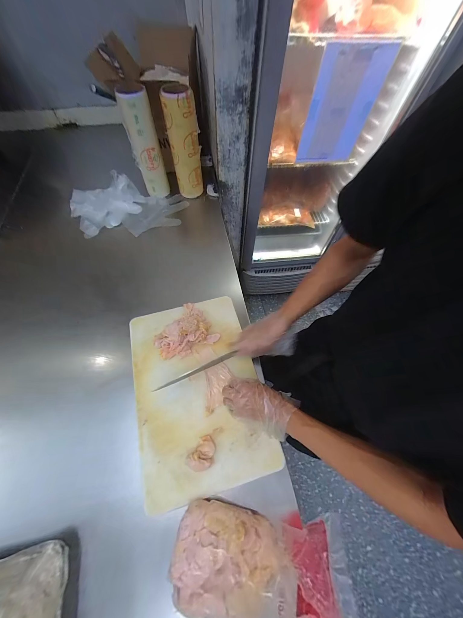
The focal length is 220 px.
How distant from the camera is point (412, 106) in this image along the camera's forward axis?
26.87 inches

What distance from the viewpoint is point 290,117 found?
921 millimetres

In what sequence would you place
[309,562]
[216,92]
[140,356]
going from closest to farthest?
[309,562]
[140,356]
[216,92]

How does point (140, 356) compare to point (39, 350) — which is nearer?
point (140, 356)

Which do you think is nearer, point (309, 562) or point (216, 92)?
point (309, 562)

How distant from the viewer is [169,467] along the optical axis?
0.448 metres

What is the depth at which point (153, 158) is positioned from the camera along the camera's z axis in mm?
778

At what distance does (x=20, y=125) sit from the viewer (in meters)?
1.138

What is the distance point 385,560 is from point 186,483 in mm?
1288

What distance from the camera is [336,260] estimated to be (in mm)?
418

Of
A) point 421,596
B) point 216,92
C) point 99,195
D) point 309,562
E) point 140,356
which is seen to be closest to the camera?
point 309,562

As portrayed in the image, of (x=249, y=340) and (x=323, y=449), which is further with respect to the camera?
(x=249, y=340)

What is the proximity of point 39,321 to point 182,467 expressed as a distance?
663 millimetres

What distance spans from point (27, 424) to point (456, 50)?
1577mm

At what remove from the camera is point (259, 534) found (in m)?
0.400

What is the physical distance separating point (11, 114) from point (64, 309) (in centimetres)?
113.9

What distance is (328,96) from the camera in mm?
642

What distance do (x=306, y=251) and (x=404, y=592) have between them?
1708 millimetres

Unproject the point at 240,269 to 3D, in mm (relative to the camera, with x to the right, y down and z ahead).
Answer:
(56, -252, 1371)

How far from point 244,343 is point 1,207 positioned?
1333 millimetres

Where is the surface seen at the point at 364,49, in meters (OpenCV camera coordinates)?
(0.350, -0.681, 0.567)

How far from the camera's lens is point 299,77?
29.46 inches

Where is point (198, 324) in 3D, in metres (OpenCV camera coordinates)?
(-0.089, 0.043, 0.581)
